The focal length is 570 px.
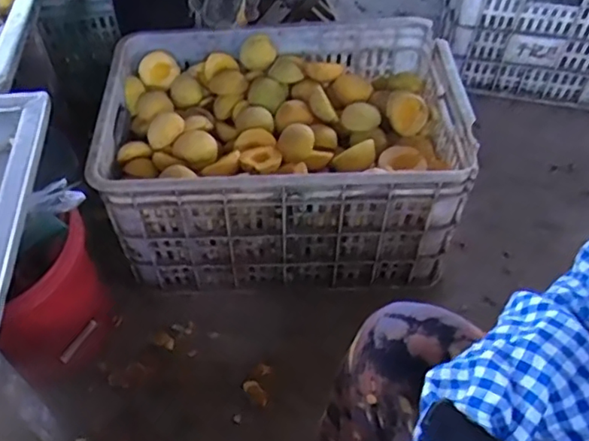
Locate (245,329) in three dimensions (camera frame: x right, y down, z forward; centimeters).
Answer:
(-9.0, 19.8, 103.2)

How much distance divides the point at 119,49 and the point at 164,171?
26.5 cm

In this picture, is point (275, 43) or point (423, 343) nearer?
point (423, 343)

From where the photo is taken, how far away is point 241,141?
2.822 feet

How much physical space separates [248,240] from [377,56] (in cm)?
42.6

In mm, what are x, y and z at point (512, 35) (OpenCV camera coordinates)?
(469, -400, 1275)

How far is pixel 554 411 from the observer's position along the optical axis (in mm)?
277

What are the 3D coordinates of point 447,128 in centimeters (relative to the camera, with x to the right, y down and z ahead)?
(23.5, -14.1, 90.0)

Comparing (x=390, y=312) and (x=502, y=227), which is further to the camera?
(x=502, y=227)

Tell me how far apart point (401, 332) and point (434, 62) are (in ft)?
2.158

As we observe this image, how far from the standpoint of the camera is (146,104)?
89.4 centimetres

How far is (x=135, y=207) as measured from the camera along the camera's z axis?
0.771 m

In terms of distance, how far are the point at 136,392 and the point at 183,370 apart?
0.261 feet

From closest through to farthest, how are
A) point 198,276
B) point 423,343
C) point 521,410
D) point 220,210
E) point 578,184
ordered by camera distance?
point 521,410
point 423,343
point 220,210
point 198,276
point 578,184

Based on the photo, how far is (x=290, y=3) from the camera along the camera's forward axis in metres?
1.230

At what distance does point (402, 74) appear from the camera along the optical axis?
1.064 meters

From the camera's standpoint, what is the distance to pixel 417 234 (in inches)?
33.86

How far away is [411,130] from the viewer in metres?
0.938

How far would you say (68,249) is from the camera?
0.768 meters

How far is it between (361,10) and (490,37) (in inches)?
17.16

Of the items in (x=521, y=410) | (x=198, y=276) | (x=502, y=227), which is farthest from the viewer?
(x=502, y=227)

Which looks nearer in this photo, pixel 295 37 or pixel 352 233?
pixel 352 233

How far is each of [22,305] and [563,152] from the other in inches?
42.77
